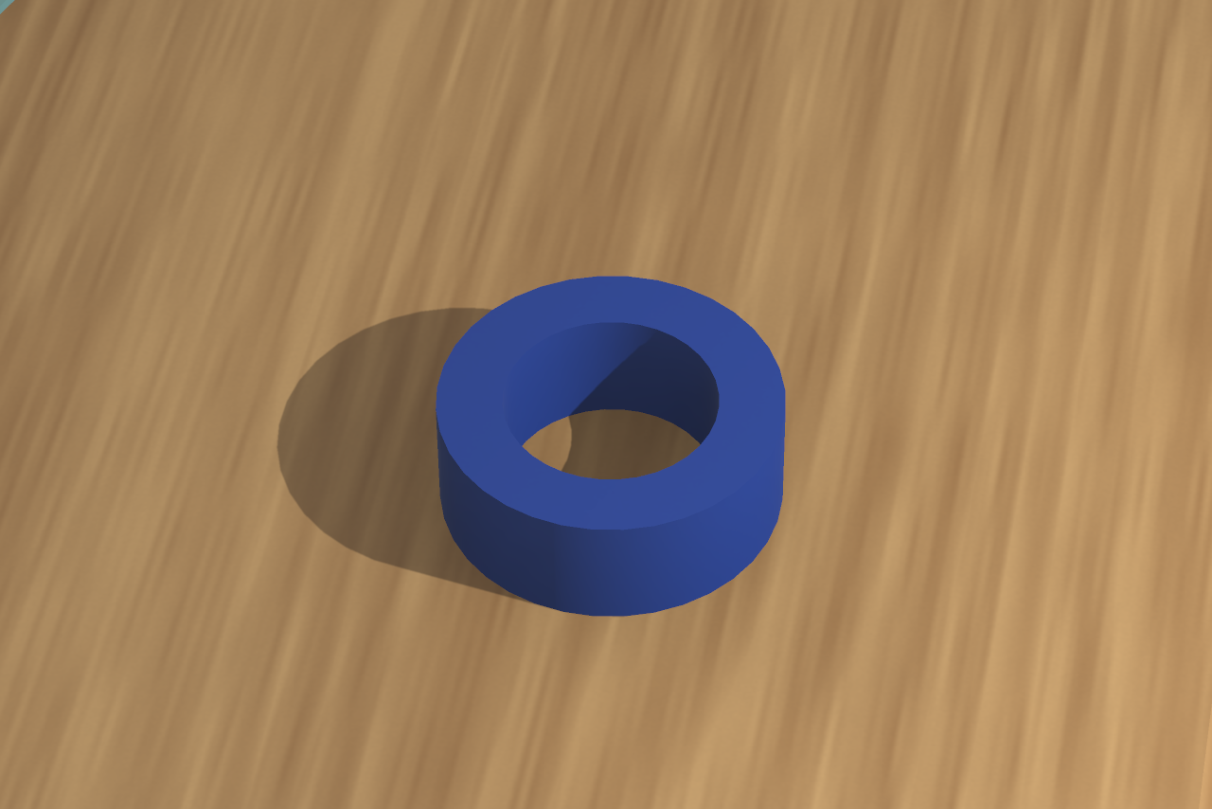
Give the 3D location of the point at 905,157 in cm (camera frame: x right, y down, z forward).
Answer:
(4.8, -4.0, 73.0)

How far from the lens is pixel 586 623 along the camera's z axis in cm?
66.2

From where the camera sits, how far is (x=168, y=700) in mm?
653

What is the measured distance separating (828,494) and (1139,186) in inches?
3.32

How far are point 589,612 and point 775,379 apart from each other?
44 millimetres

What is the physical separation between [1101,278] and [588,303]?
8.6cm

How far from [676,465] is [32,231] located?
124mm

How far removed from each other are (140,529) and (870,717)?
0.114 metres

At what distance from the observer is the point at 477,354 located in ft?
2.209

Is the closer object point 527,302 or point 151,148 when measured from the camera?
point 527,302

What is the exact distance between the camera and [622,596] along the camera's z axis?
66.0 centimetres

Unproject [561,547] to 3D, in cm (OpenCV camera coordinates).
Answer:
(-0.6, 2.1, 65.3)

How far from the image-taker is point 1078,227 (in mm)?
718

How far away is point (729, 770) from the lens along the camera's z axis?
2.110 feet

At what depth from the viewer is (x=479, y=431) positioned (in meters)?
0.663

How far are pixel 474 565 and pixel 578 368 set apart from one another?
0.118 ft

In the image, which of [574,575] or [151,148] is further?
[151,148]

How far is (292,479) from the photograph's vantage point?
2.238 ft

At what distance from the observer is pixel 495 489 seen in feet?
2.148

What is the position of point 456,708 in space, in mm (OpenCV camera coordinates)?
(-21, 44, 651)
